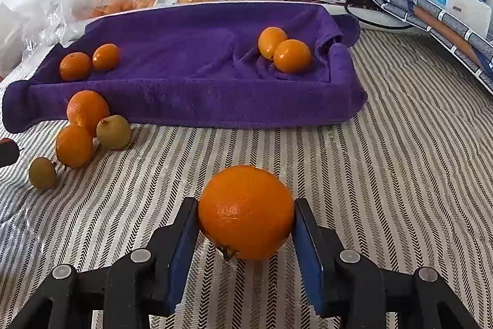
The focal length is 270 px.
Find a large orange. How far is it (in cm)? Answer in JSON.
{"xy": [247, 211], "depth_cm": 10.0}
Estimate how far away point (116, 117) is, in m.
0.188
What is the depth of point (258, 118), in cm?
19.1
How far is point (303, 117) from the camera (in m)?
0.185
